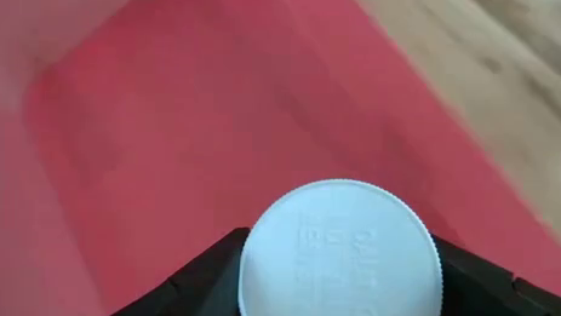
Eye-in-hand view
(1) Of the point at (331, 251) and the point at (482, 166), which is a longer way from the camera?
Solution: point at (482, 166)
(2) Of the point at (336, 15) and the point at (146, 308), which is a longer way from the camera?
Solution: point at (336, 15)
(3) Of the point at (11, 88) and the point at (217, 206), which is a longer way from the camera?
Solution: point at (11, 88)
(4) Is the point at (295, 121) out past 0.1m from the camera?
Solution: yes
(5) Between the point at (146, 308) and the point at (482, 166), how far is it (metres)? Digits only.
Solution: 0.150
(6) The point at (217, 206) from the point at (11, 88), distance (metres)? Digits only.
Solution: 0.147
